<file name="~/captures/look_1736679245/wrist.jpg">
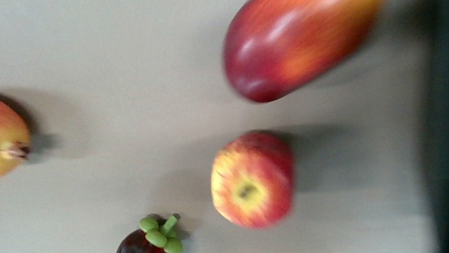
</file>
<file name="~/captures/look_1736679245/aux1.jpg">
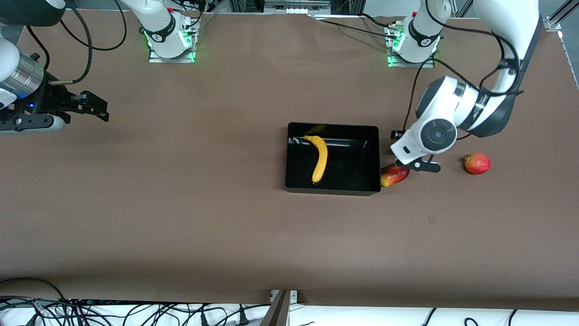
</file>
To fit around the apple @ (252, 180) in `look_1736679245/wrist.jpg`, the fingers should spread 2.5 inches.
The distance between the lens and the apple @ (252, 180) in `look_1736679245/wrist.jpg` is 10.0 inches.
